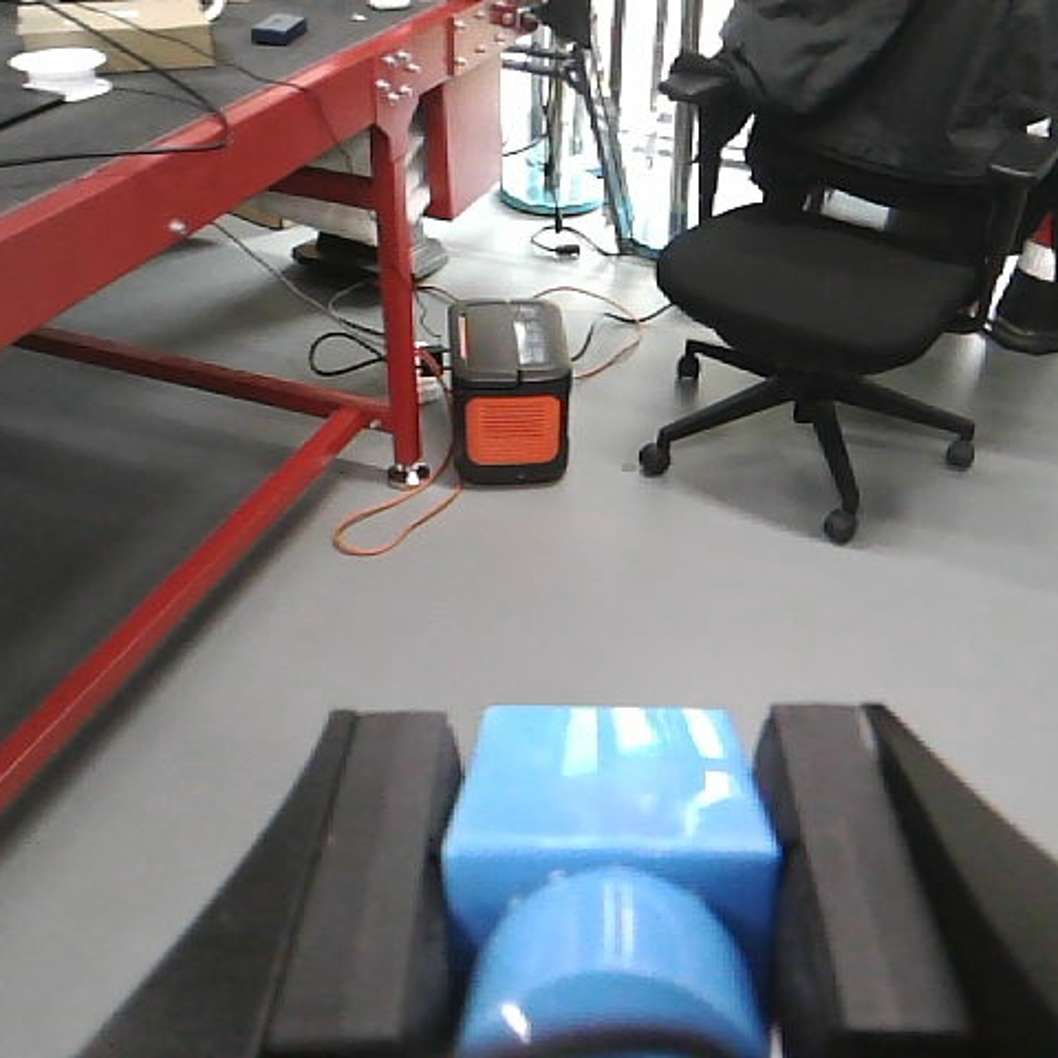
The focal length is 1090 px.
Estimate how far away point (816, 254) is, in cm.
191.4
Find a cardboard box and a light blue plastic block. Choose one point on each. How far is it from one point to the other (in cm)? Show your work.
Cardboard box: pixel (179, 45), depth: about 139.8 cm
Light blue plastic block: pixel (576, 787), depth: about 9.7 cm
Gap across the image: about 79.3 cm
Depth gap = 139.8 - 9.7 = 130.1 cm
Total distance = sqrt(gap across the image^2 + depth gap^2) = sqrt(79.3^2 + 130.1^2) = 152.4 cm
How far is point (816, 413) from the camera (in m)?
2.003
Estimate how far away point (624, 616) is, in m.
1.744
